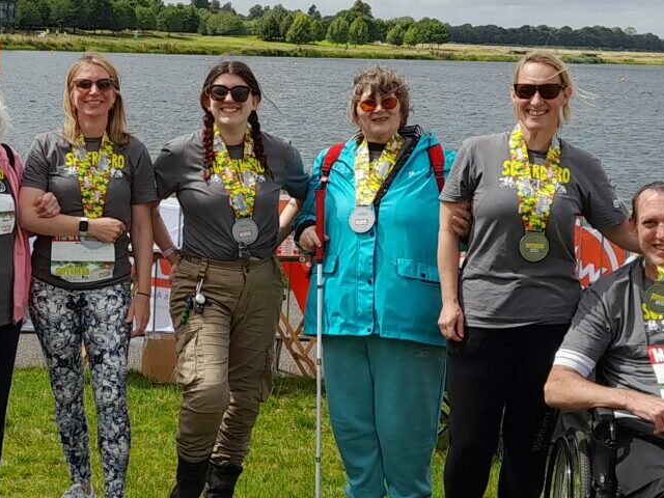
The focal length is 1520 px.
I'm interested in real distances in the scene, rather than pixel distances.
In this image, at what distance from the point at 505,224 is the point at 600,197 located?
34 centimetres

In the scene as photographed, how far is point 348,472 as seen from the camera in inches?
191

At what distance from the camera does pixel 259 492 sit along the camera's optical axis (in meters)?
5.64

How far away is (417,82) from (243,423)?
6564cm

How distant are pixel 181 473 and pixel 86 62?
4.50 ft

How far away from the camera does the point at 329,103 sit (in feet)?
149

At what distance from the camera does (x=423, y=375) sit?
4748mm

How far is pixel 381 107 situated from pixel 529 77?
445 mm

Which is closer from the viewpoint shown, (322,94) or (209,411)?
(209,411)

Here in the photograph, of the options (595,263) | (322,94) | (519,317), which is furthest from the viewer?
(322,94)

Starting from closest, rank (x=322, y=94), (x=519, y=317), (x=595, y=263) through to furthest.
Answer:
(x=519, y=317), (x=595, y=263), (x=322, y=94)

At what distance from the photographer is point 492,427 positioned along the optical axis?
182 inches

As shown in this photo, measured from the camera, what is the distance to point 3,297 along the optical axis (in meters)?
4.61

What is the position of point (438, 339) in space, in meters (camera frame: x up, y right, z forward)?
(-0.28, 0.32, 4.72)

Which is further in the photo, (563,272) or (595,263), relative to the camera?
(595,263)

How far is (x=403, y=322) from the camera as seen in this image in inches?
183

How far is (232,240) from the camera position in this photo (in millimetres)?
4792

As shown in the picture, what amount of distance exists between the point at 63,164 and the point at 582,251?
13.9 ft

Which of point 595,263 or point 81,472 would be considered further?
point 595,263

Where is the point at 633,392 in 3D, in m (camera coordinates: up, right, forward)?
(-0.40, 0.83, 4.33)

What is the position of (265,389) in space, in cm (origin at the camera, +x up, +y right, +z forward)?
(-47, -22, 502)

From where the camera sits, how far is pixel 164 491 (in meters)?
5.54

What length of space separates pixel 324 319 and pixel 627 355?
94 centimetres
